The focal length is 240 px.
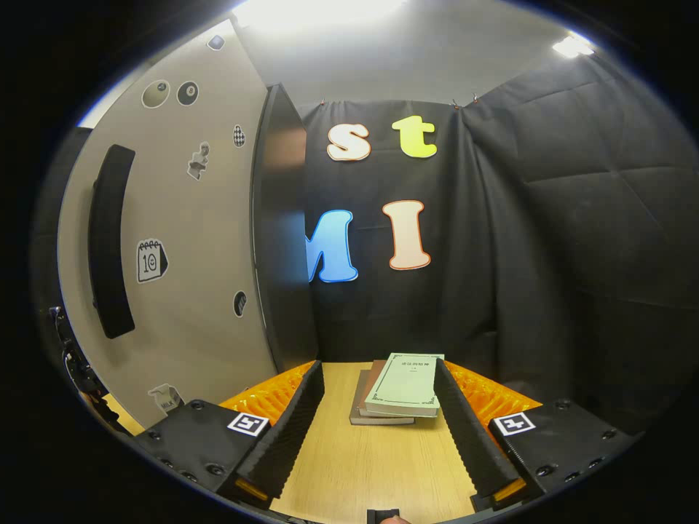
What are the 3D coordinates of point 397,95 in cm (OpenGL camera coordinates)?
(21.3, 101.0, -92.0)

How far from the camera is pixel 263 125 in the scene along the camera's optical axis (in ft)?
1.249

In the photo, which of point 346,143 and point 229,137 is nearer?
point 229,137

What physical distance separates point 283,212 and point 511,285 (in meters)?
0.753

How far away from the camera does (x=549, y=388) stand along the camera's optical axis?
0.448m

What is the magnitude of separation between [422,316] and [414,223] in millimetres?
423

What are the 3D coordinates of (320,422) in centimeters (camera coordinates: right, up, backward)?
(-9.6, -48.8, -48.6)

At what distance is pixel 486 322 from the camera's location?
0.768 metres

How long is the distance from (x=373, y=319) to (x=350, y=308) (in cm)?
10.6

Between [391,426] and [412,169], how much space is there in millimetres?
1026

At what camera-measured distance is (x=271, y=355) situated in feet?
1.371

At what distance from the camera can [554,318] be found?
496 mm

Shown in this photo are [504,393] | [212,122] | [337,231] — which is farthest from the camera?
[337,231]

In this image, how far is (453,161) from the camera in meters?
0.842

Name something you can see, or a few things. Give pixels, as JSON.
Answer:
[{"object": "long dark handle", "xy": [110, 240]}]

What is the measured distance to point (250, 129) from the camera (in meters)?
0.348

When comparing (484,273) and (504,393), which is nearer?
(504,393)

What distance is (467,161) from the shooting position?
2.629 ft
